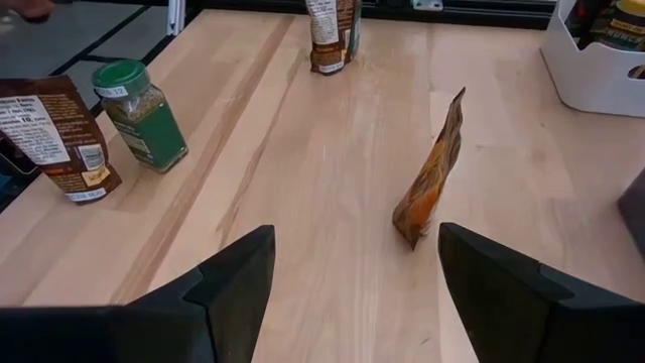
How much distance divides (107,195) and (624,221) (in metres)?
0.500

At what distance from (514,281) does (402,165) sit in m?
0.286

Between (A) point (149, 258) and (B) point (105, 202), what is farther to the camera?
(B) point (105, 202)

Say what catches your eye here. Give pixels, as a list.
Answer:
- orange packet (433, 172)

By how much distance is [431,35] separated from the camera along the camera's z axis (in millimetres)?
536

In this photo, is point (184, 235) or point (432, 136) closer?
point (184, 235)

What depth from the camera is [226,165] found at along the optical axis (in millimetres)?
353

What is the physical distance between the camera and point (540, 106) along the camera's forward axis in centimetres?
41.2

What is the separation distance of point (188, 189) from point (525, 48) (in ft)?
1.741

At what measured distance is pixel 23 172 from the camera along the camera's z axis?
12.98 inches

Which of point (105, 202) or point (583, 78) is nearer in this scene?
point (105, 202)

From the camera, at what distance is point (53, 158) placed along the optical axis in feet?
0.956

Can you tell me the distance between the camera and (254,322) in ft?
0.280

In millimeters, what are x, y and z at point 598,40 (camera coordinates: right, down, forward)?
(333, -173, 393)

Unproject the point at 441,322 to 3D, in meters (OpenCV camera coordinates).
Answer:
(0.089, 0.105, 0.245)

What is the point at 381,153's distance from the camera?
362 mm

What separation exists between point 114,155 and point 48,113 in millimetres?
97

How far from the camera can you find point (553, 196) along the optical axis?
0.320 metres
